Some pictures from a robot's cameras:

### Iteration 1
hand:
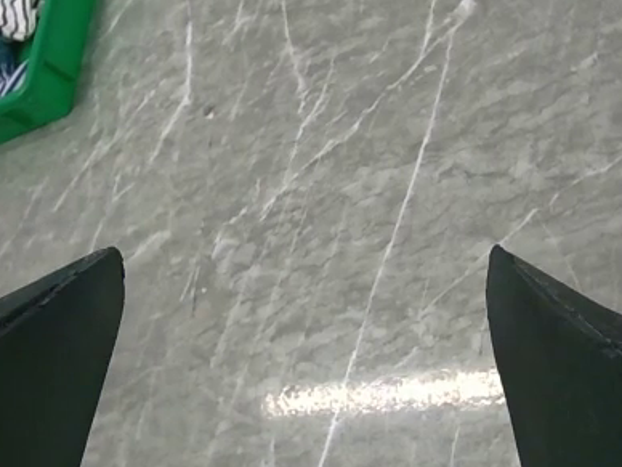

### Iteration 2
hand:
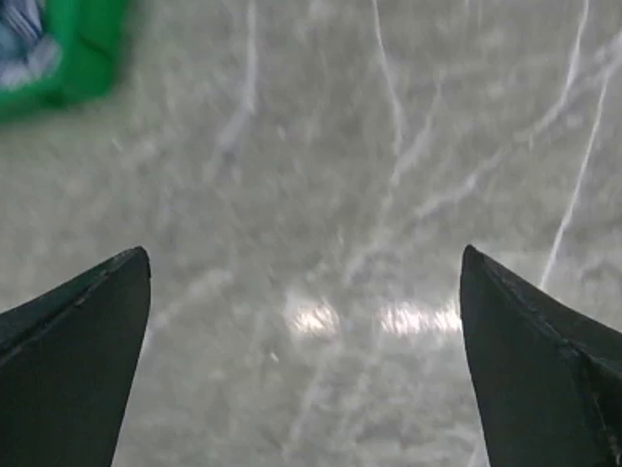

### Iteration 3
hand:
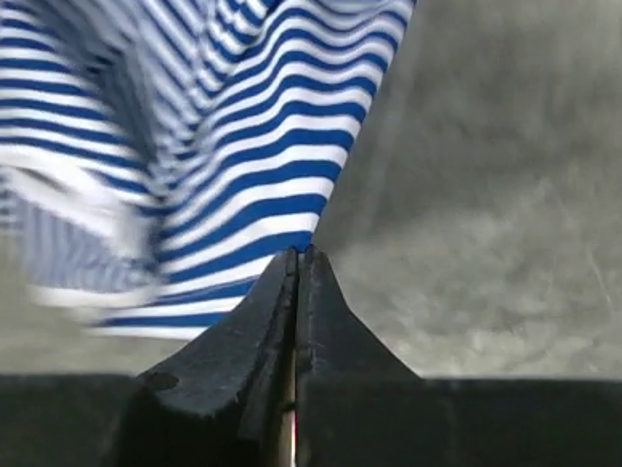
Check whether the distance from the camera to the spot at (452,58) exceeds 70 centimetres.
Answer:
no
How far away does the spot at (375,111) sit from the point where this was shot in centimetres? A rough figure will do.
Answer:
33 centimetres
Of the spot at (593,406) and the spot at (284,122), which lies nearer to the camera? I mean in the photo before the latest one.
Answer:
the spot at (593,406)
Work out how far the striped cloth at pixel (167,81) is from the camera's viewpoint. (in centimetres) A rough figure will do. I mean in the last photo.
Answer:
23 centimetres
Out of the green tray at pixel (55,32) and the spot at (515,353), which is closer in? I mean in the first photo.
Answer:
the spot at (515,353)
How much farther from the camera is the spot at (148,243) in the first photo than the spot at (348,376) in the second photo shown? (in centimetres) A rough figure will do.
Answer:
15 centimetres
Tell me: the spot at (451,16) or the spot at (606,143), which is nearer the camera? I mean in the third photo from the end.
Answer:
the spot at (606,143)
